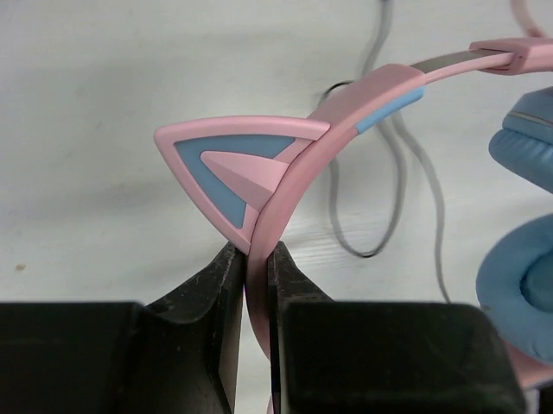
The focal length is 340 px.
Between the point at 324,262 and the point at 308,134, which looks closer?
the point at 308,134

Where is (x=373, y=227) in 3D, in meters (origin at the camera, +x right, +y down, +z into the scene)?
(0.105, 0.017, 0.344)

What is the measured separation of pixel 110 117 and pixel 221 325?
25.0cm

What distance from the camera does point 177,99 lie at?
11.22 inches

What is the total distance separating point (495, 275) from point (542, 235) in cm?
2.9

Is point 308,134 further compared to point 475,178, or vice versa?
point 475,178

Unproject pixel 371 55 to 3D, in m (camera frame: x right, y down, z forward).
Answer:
(0.096, -0.146, 0.318)

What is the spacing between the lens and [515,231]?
0.173 m

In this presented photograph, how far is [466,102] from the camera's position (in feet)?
1.142

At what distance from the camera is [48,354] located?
3.2cm

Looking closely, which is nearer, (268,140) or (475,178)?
(268,140)

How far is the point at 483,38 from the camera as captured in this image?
342 mm

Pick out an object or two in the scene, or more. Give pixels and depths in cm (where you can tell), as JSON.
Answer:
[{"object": "cat ear", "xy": [233, 164], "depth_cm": 10.7}, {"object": "pink band", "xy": [346, 108]}, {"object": "blue cup", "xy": [518, 285], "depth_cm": 16.4}]

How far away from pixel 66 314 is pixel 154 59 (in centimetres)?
28.7

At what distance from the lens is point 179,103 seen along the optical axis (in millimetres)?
286

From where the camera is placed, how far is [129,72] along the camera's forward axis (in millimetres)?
273

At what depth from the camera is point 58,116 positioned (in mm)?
266

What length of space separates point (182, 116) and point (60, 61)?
10.0 centimetres
